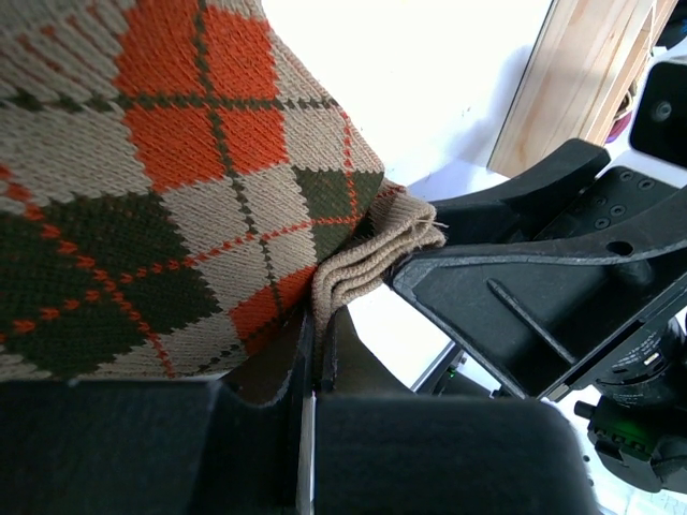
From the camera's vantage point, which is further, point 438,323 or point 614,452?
point 614,452

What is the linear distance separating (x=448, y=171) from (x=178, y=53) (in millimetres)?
182

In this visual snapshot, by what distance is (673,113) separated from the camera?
18.7 cm

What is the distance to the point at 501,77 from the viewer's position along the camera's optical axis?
22.9cm

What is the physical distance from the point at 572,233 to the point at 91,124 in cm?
18.9

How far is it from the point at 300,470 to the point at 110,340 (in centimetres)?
4.2

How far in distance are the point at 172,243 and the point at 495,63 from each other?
0.196 m

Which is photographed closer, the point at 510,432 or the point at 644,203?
the point at 510,432

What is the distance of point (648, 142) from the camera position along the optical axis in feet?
0.660

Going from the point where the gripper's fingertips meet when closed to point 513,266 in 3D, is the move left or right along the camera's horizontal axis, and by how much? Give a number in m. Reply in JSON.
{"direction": "right", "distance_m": 0.064}

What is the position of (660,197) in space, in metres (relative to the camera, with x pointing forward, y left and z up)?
(0.170, -0.130, 0.025)

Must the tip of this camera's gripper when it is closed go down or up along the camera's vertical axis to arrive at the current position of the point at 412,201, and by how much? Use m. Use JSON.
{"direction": "up", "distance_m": 0.038}

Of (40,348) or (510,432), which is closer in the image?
(510,432)

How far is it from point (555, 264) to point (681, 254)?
1.75 inches

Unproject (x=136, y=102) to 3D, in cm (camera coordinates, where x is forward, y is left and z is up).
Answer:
(6.0, 3.0, 2.3)

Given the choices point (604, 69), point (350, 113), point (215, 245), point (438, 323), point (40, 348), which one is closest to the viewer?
point (40, 348)

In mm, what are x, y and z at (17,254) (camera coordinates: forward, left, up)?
(57, 44, 1)

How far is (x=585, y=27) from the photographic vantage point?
0.775 feet

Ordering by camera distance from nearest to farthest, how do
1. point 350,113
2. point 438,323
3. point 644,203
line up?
point 350,113, point 438,323, point 644,203

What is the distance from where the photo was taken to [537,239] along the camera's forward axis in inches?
7.73

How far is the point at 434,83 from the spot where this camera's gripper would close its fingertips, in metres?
0.097

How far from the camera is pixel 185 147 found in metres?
0.072

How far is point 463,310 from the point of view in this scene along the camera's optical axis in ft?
0.479

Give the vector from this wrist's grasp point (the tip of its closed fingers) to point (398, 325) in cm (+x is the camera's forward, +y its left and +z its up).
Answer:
(13.2, -4.4, -2.6)

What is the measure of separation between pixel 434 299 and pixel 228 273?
0.241 feet

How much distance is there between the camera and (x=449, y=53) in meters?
0.162

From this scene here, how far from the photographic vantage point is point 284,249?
11.0 cm
